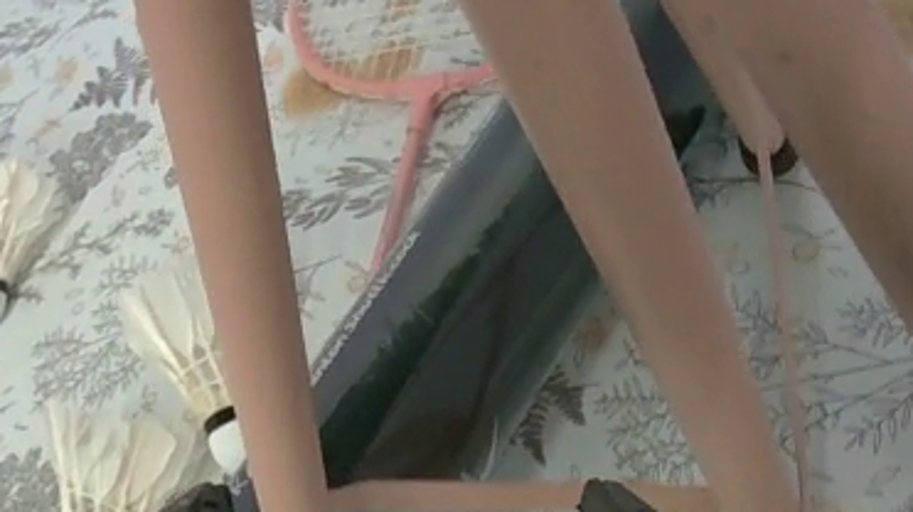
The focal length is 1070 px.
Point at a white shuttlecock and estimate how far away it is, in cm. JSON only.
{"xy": [166, 313], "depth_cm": 41.0}
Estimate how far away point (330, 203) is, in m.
0.474
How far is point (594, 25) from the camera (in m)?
0.141
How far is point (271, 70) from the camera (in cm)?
53.9
